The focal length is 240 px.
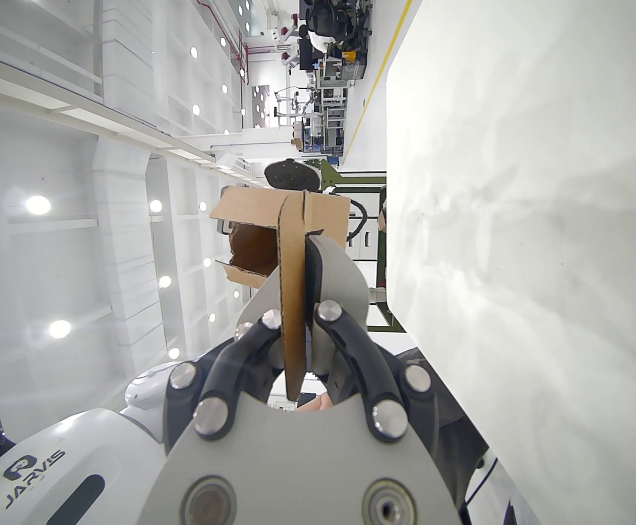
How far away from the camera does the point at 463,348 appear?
306 mm

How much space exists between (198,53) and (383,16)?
3801 millimetres

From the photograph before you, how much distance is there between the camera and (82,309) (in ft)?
10.37

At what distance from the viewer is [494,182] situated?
0.762ft

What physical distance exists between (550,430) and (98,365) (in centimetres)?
492.7

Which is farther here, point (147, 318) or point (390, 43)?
point (147, 318)

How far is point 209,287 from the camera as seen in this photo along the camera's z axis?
193.41 inches

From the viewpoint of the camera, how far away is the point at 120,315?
11.561ft

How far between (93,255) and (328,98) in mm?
4238

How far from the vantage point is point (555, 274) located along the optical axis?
0.17 metres

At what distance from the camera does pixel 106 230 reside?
10.744 feet

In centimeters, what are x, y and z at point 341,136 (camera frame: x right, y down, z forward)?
(39.0, -213.5, 390.5)

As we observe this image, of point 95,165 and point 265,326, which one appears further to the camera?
point 95,165

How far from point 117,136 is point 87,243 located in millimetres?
1589

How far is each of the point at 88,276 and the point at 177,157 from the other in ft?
7.69

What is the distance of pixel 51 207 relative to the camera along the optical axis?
2708 mm

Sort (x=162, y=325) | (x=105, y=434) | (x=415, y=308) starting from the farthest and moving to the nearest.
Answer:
(x=162, y=325), (x=415, y=308), (x=105, y=434)

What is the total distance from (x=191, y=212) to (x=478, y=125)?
16.531 ft

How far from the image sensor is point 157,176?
12.762 ft

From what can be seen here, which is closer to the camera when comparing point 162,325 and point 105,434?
point 105,434

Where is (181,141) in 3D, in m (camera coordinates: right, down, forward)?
(-2.401, -2.114, 3.920)

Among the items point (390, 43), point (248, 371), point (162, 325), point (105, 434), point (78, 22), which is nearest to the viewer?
point (248, 371)

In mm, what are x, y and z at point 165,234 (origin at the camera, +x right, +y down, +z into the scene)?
(-2685, -489, 4043)
